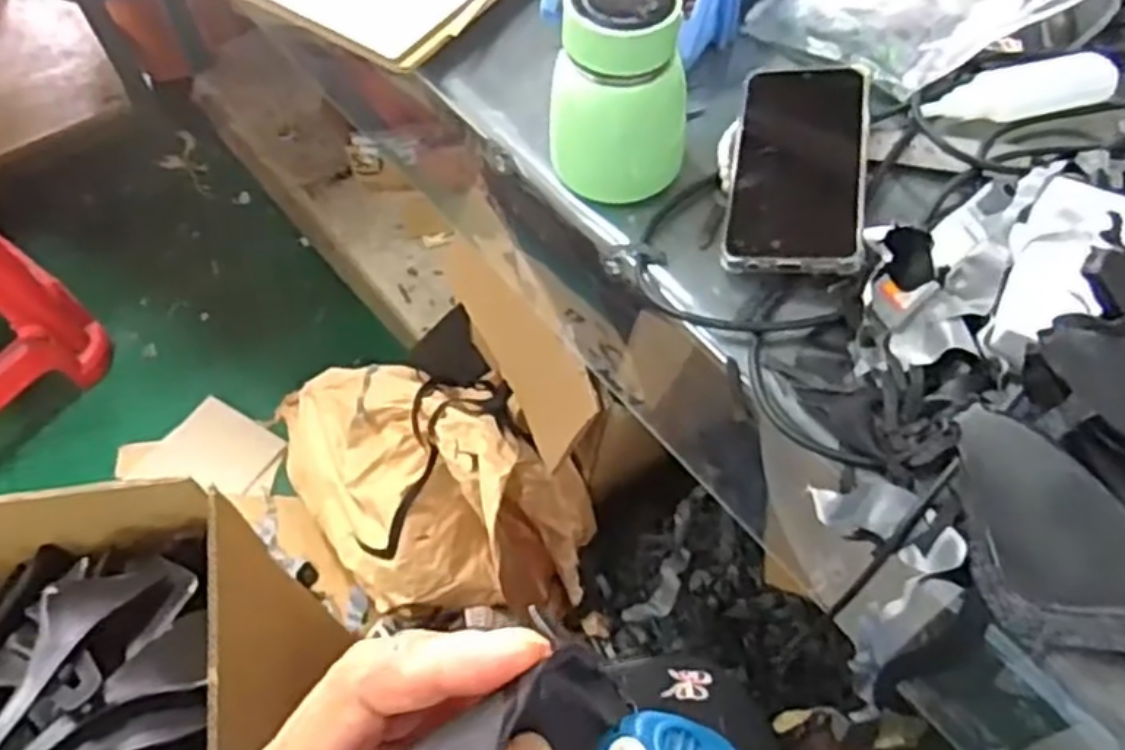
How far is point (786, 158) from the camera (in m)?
0.53
